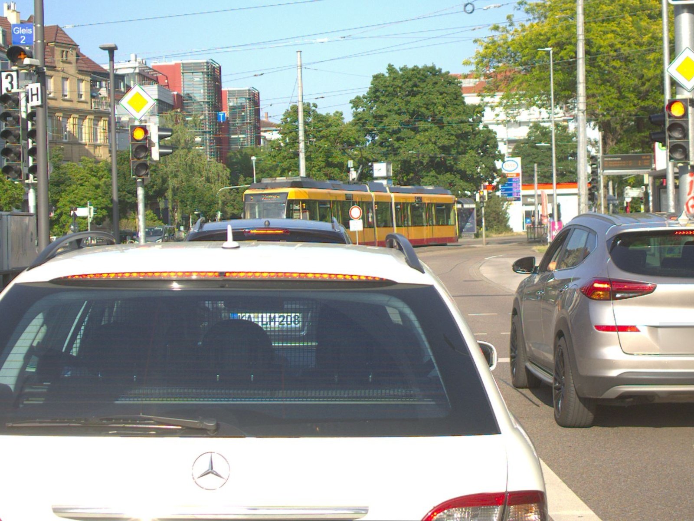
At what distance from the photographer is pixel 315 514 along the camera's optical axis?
3.45 metres

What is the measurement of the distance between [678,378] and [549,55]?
59.3 m

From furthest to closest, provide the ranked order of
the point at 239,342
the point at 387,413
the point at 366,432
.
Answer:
the point at 387,413 → the point at 239,342 → the point at 366,432

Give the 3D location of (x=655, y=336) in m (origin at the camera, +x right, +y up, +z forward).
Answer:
(2.25, -0.55, 10.91)

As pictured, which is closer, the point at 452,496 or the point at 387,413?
the point at 452,496

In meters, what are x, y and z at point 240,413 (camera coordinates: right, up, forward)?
(-0.26, -0.36, 3.58)

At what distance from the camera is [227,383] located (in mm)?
3604

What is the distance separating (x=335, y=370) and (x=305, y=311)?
0.53 feet

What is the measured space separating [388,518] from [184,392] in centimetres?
55

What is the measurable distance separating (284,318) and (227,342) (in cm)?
21

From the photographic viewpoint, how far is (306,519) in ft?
11.1

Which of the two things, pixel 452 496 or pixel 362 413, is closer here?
pixel 452 496

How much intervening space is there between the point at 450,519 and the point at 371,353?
1.48 ft

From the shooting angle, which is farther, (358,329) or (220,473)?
(358,329)

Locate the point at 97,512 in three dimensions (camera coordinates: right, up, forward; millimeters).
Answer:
(-566, -567, 3363)

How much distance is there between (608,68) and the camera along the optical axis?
68.3 m

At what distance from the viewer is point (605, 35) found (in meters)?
67.5

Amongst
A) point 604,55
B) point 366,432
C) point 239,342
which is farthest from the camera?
point 604,55

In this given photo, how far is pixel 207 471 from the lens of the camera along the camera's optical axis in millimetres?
3372

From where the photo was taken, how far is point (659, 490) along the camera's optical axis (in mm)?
8807

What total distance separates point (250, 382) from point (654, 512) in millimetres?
5253

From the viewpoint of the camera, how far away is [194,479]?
339cm

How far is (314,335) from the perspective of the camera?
3540 mm
